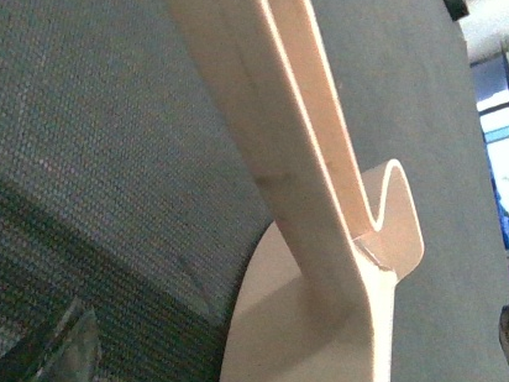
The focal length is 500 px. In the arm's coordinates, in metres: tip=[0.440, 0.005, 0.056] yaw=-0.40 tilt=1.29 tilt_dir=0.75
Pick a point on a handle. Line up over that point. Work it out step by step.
Handle: at (267, 85)
Going straight down, the gripper lands at: (78, 346)
Offset right in the picture ≈ -0.031 m (as if seen from straight overhead; perspective puts the point's pixel right of the landing spot)
Offset up in the picture ≈ 0.026 m
Picture right, in the arm's axes = (cos(yaw), sin(yaw)) = (cos(-0.40), sin(-0.40)) = (0.921, -0.389)
Picture up, in the arm's axes = (-sin(yaw), cos(yaw)) = (0.389, 0.921)
Move = offset right * picture right + offset up * picture up = -0.031 * (0.921, -0.389) + 0.026 * (0.389, 0.921) = (-0.018, 0.036) m
Target = tip + move = (0.440, 0.005) + (-0.018, 0.036) = (0.422, 0.041) m
Distance to move = sqrt((-0.018)^2 + 0.036^2) = 0.040 m
Lined up before moving (within 0.02 m)? 0.040 >= 0.02, so no
